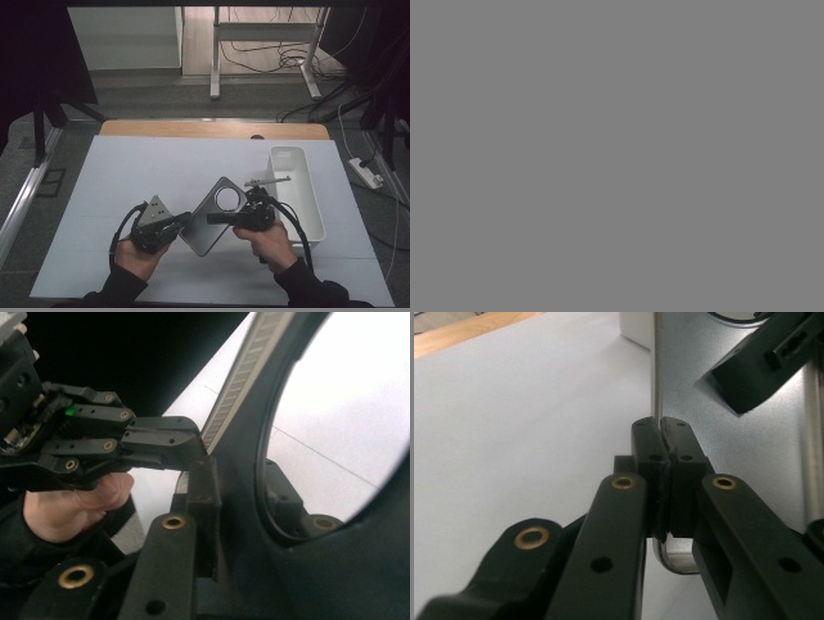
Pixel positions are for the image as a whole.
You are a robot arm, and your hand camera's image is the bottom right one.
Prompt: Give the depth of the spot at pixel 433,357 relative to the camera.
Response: Roughly 0.352 meters from the viewpoint.

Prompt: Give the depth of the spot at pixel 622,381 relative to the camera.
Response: Roughly 0.328 meters from the viewpoint.

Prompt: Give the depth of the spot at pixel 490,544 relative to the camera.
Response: Roughly 0.210 meters from the viewpoint.

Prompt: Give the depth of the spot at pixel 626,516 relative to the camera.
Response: Roughly 0.066 meters from the viewpoint.

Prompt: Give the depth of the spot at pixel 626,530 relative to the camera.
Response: Roughly 0.061 meters from the viewpoint.

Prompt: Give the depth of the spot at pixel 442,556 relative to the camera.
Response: Roughly 0.205 meters from the viewpoint.

